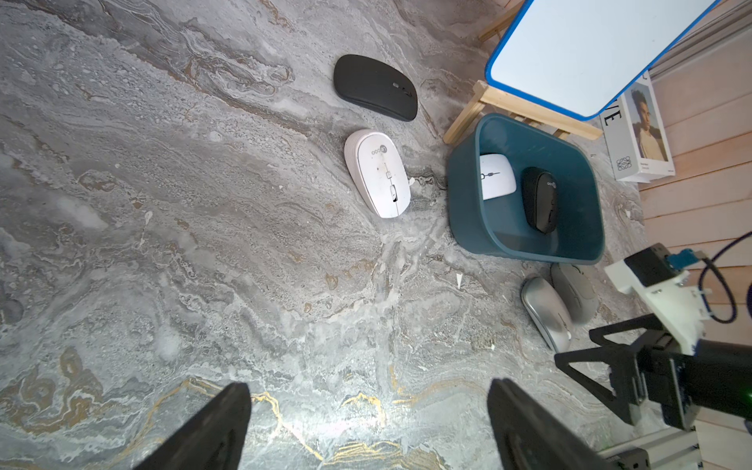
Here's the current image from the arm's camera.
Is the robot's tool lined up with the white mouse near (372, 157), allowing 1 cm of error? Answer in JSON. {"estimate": false}
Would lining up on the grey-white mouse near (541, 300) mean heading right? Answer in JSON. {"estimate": true}
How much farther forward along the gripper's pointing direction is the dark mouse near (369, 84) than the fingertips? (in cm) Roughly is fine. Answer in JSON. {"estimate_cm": 29}
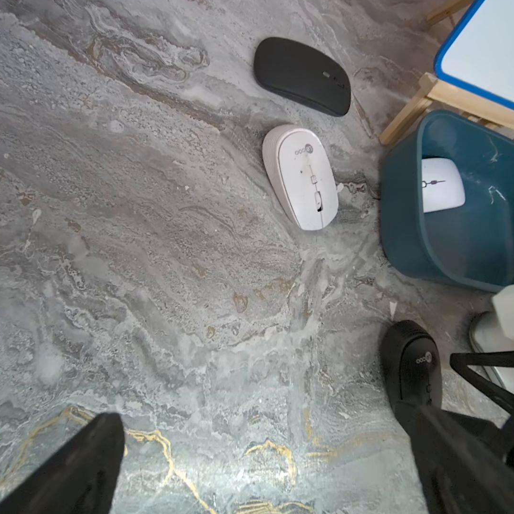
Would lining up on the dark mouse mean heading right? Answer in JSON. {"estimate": true}
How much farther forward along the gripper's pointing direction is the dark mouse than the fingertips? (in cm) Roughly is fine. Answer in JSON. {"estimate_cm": 29}
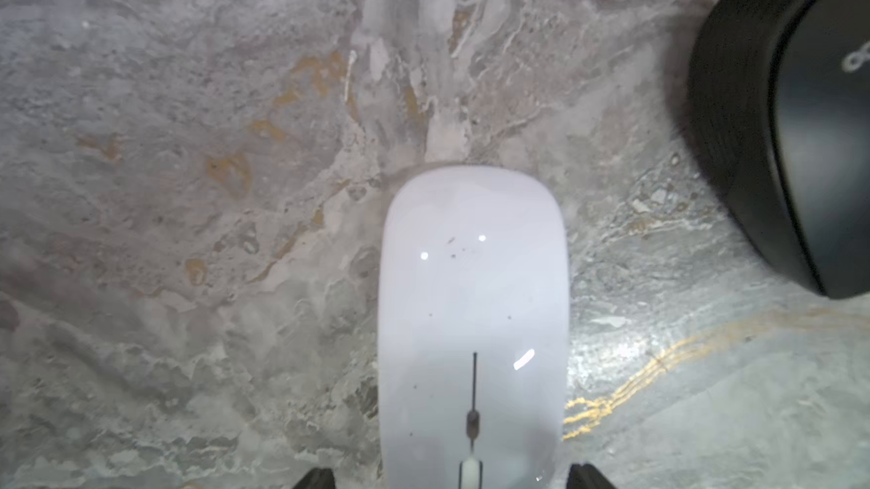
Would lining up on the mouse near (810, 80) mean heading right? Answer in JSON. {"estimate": true}
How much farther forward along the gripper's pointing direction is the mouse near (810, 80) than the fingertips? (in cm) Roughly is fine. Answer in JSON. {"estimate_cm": 3}
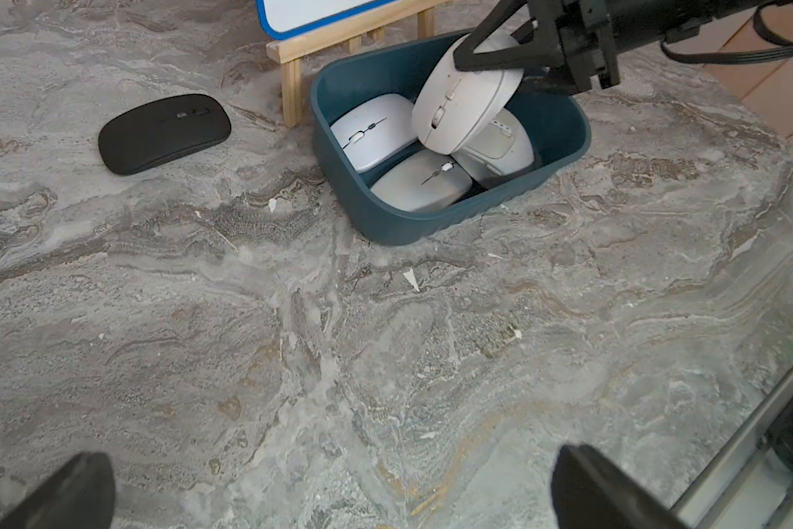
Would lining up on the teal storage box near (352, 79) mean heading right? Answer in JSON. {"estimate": true}
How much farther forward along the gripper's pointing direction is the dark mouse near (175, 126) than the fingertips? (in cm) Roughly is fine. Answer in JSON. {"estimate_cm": 32}
